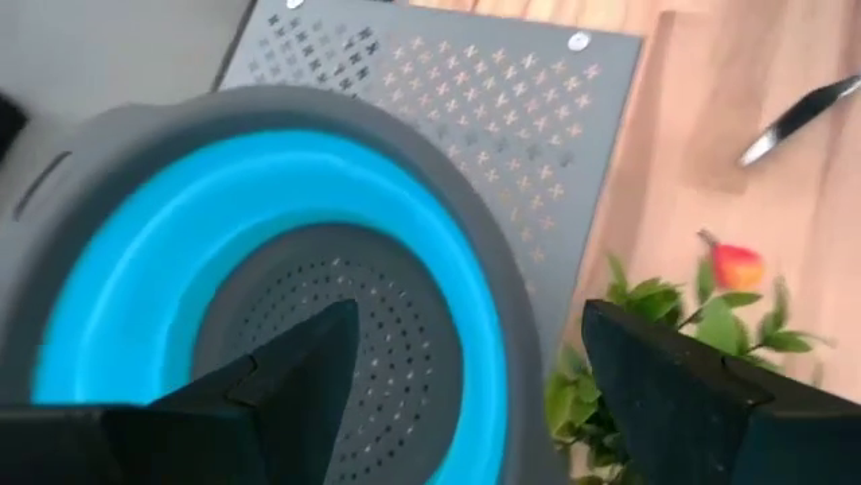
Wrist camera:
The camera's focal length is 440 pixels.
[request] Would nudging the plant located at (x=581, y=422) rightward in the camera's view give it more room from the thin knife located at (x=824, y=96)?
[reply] no
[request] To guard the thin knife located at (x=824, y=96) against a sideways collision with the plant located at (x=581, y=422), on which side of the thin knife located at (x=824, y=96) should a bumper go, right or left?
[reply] left
